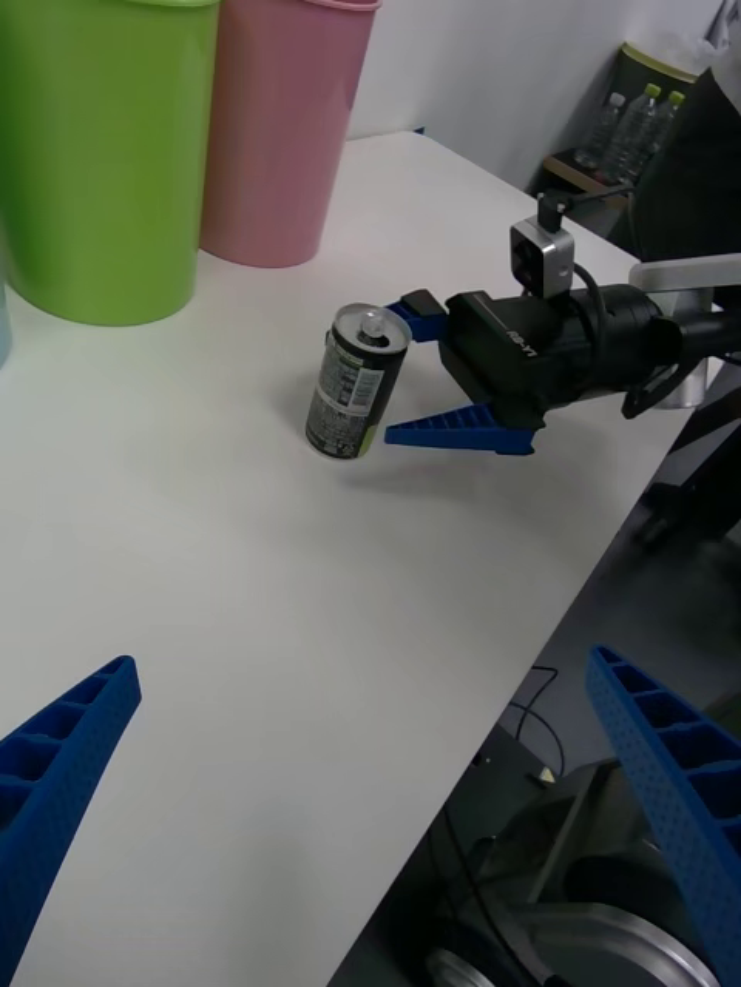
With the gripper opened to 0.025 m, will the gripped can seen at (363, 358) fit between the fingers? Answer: no
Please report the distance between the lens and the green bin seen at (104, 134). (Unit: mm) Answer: Roughly 375 mm from the viewpoint.
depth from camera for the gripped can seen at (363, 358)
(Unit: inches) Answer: It's 15.2 in away.
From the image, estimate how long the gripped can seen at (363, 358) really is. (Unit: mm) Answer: 110 mm or so.
